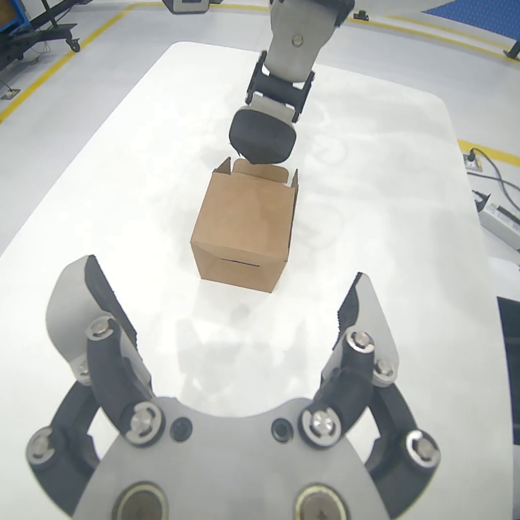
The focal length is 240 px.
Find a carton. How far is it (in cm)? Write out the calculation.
Location: (244, 221)
Opposite edges: (199, 213), (291, 233)
Size in the image = √((291 - 199)² + (233 - 213)²) = 94 px
Actual size ≈ 8.0 cm
Depth = focal length · actual size / size in the image = 240 · 8.0 / 94 = 20.4 cm
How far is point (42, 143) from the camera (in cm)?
126.4
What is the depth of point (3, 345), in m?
0.224
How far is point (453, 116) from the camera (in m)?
1.391
